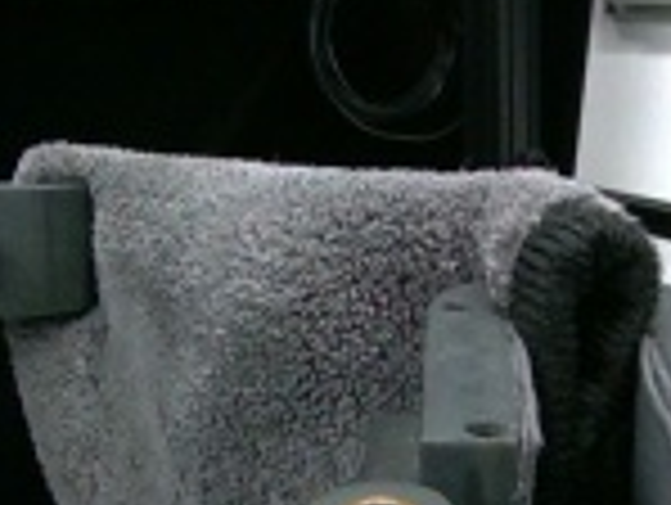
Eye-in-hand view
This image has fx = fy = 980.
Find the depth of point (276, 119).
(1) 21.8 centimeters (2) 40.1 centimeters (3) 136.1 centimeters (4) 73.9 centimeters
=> 3
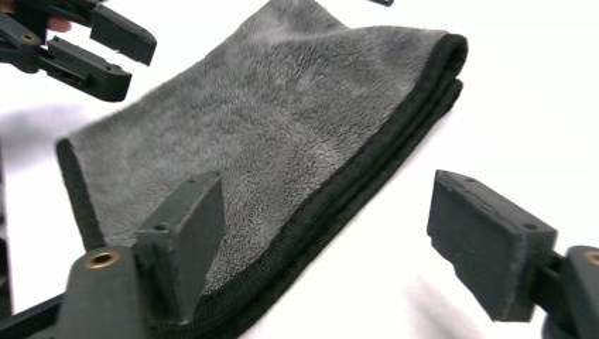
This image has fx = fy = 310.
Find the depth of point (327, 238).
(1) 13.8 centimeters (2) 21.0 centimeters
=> 1
